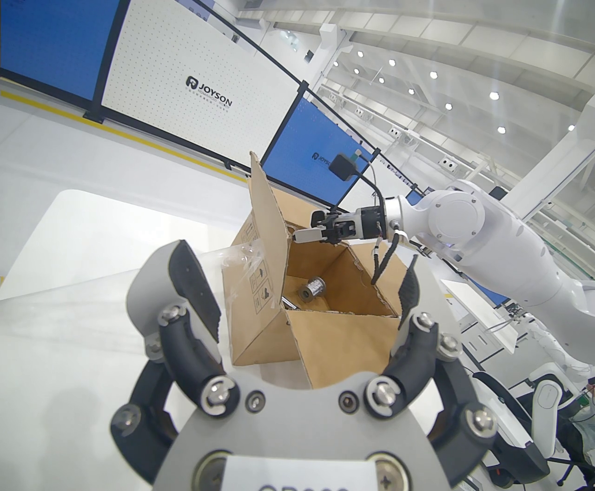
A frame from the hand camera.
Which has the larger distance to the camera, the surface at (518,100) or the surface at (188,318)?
the surface at (518,100)

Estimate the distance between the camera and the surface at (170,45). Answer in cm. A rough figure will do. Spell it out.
one hundred fifty-five centimetres

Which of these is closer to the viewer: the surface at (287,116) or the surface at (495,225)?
the surface at (495,225)

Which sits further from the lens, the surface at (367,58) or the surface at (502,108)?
the surface at (367,58)

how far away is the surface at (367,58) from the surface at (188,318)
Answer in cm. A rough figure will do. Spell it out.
eight hundred thirty-eight centimetres

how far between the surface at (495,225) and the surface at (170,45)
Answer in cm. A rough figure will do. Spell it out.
two hundred thirty centimetres

